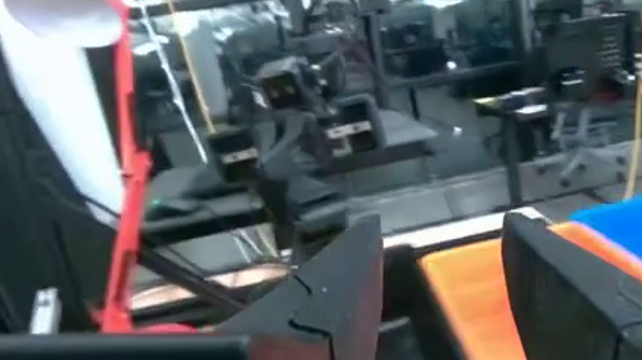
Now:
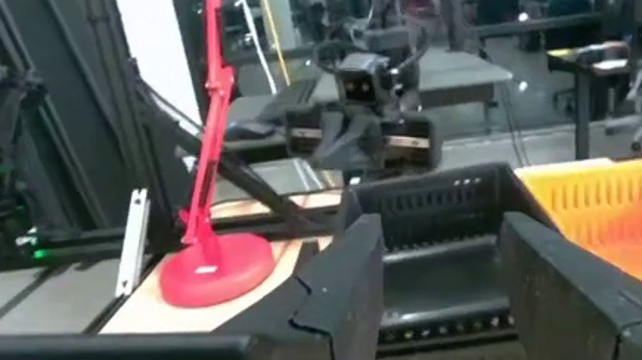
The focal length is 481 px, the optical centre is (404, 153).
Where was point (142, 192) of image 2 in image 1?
[51, 292]
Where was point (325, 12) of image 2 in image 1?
[256, 71]
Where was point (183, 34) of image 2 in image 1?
[104, 104]
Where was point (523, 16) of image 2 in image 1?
[450, 65]
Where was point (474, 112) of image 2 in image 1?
[409, 164]
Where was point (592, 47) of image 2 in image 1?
[514, 94]
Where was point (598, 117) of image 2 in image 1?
[528, 157]
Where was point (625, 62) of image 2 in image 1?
[544, 106]
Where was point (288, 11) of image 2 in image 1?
[218, 72]
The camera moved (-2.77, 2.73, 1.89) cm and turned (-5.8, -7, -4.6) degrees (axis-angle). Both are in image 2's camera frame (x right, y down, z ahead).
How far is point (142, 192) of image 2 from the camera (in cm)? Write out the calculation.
Same point in image 1: (51, 292)
Lens distortion: small
Corrected for the turn = (51, 292) rotated by (5.8, 7, 4.6) degrees = (133, 209)
Parallax in y = 209 − 192 = 17 px
Pixels from centre = 209 − 153 = 56 px
Depth = (focal length × move down − pixels from centre × move ahead) / parallax = (481 × 2.73 − 56 × 1.89) / 17 = (1313.13 − 105.84) / 17 = 1207.29 / 17 = 71.0 cm
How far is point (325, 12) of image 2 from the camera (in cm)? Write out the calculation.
Same point in image 1: (256, 71)
Lens distortion: small
Corrected for the turn = (256, 71) rotated by (5.8, 7, 4.6) degrees = (324, 14)
Parallax in y = 14 − 12 = 2 px, too small to triangulate
Depth by eye ≈ 376.6 cm
